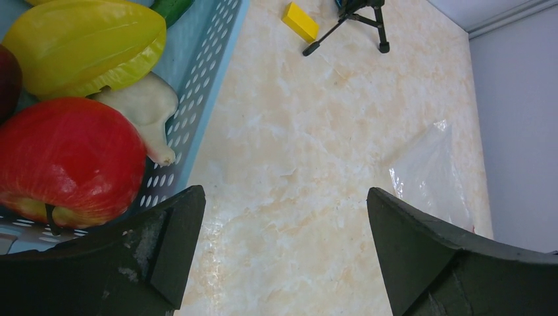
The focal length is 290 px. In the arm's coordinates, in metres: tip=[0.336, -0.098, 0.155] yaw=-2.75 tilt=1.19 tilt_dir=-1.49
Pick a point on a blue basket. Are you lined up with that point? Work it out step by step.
Blue basket: pixel (202, 35)
Going straight down, the gripper lands at: (191, 205)
Error right in the picture ≈ -0.008 m (as if seen from straight overhead; perspective puts the point's pixel right of the landing spot)
Error up in the picture ≈ 0.160 m
Picture right, in the arm's axes = (cos(yaw), sin(yaw)) = (cos(-2.75), sin(-2.75)) = (-0.924, -0.382)
Picture up, in the arm's axes = (-sin(yaw), cos(yaw)) = (0.382, -0.924)
Move = error right * picture right + error up * picture up = -0.008 * (-0.924, -0.382) + 0.160 * (0.382, -0.924) = (0.069, -0.145) m
Goal = tip + move = (0.336, -0.098) + (0.069, -0.145) = (0.405, -0.243) m
Length of the move = sqrt(0.069^2 + (-0.145)^2) = 0.161 m
Lined up (within 0.02 m)? 0.161 >= 0.02, so no
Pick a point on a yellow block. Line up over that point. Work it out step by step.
Yellow block: pixel (295, 19)
Going straight down, the gripper lands at: (191, 205)
Error right in the picture ≈ 0.106 m
Error up in the picture ≈ 0.231 m
Picture right, in the arm's axes = (cos(yaw), sin(yaw)) = (cos(-2.75), sin(-2.75)) = (-0.924, -0.382)
Picture up, in the arm's axes = (-sin(yaw), cos(yaw)) = (0.382, -0.924)
Move = error right * picture right + error up * picture up = 0.106 * (-0.924, -0.382) + 0.231 * (0.382, -0.924) = (-0.010, -0.254) m
Goal = tip + move = (0.336, -0.098) + (-0.010, -0.254) = (0.326, -0.352) m
Length of the move = sqrt((-0.010)^2 + (-0.254)^2) = 0.254 m
Lined up before the move (within 0.02 m)? 0.254 >= 0.02, so no
